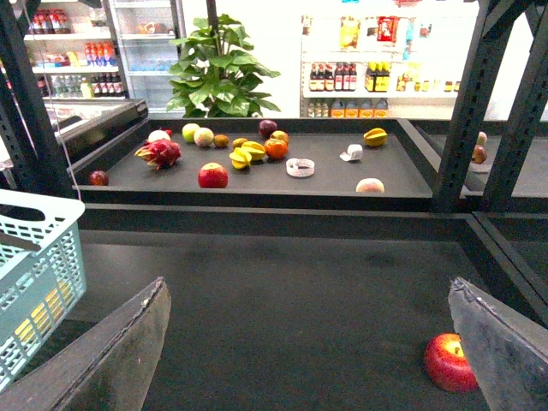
**Camera-wise, the red apple located at (x=449, y=361) or pixel (x=246, y=334), which is closer? Format: JSON**
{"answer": "red apple located at (x=449, y=361)"}

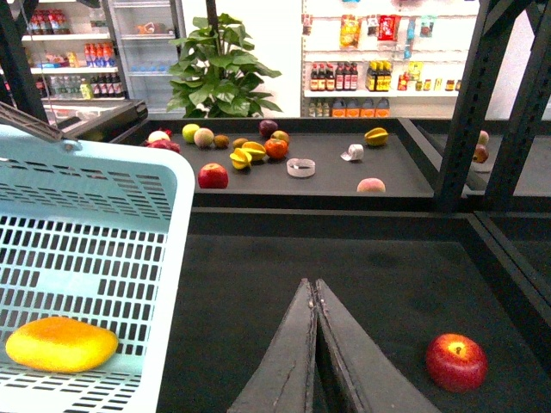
**Camera-wise, pixel (x=522, y=306) or pixel (x=381, y=191), which is closer? Format: JSON**
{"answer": "pixel (x=522, y=306)"}

